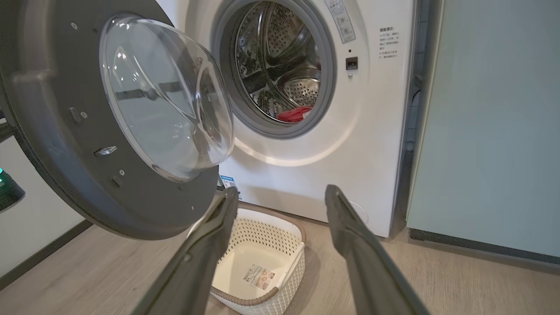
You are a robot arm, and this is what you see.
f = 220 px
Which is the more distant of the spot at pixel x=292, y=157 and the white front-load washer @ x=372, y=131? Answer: spot at pixel x=292, y=157
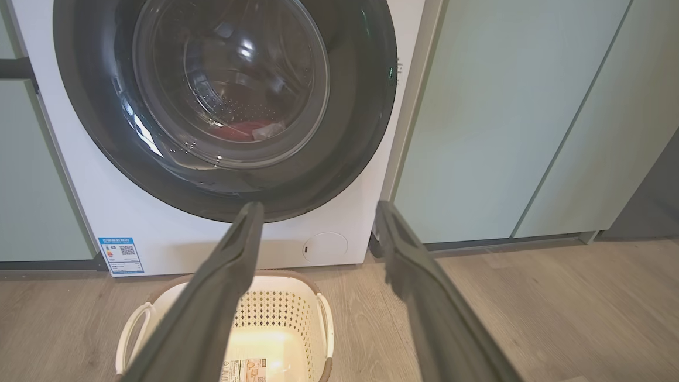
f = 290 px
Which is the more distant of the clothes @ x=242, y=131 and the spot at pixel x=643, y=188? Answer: spot at pixel x=643, y=188
